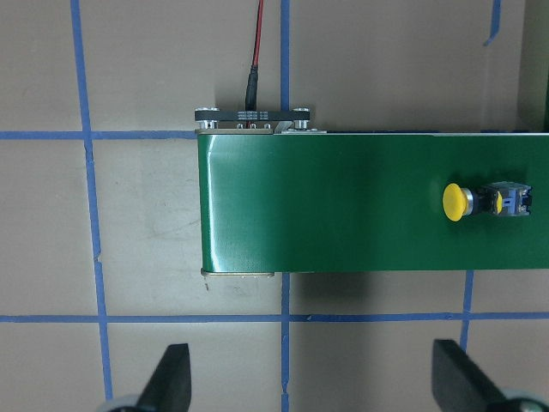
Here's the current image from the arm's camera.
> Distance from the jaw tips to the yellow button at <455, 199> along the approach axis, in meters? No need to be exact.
roughly 0.26 m
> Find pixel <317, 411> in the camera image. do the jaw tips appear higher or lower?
higher
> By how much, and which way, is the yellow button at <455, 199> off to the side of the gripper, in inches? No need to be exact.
right by 7 in
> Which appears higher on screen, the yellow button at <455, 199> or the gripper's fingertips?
the yellow button at <455, 199>
